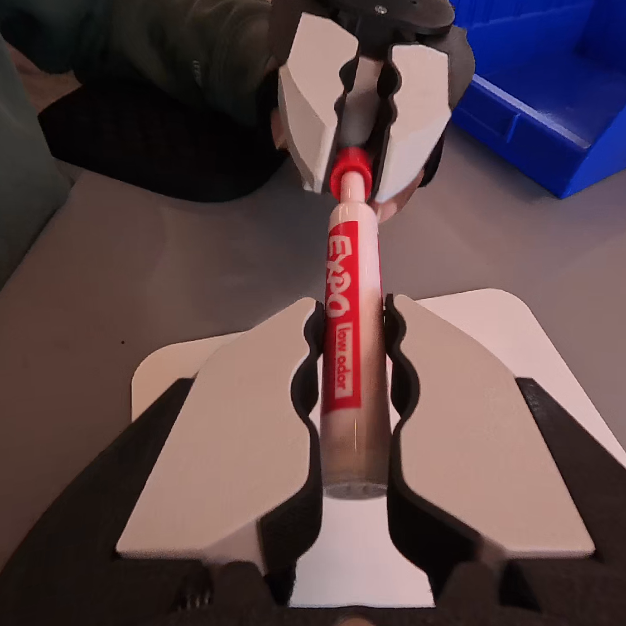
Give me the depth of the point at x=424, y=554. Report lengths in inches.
2.7 inches.
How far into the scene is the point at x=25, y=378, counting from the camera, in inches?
9.3 inches.
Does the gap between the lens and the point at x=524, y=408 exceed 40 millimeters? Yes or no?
Yes.
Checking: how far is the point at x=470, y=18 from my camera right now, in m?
0.425 meters.
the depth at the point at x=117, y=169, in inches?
13.3 inches.
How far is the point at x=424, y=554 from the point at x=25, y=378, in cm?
23.1 centimeters.
